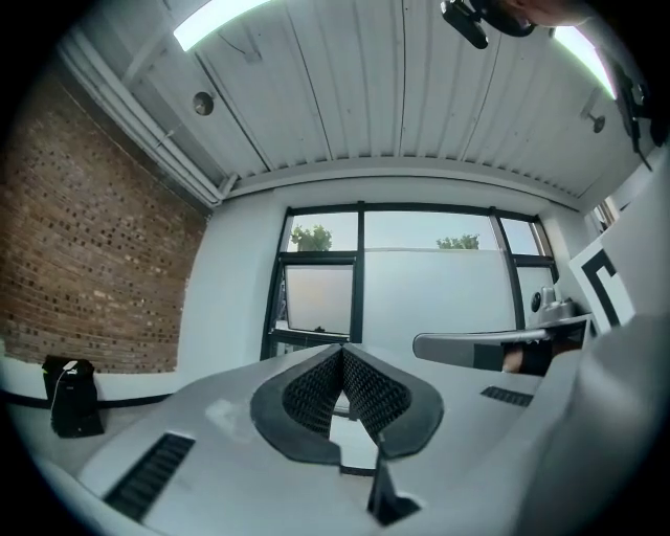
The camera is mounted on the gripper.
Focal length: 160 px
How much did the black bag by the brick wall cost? The photo doesn't show what the bag cost, so I can't tell.
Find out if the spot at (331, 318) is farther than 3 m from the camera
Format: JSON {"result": false}
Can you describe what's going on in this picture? This is a fisheye view of a room with a brick wall on the left, white walls and a white ribbed ceiling with bright lights. A pale gripper with dark textured fingers fills the foreground, facing a large dark-framed window with treetops visible through its upper panes. A black bag sits by the brick wall, and part of a person shows at the upper right.
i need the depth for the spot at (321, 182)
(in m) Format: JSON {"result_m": 1.63}
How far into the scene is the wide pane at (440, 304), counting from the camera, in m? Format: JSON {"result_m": 1.29}
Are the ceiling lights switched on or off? They are switched on and glowing bright white.
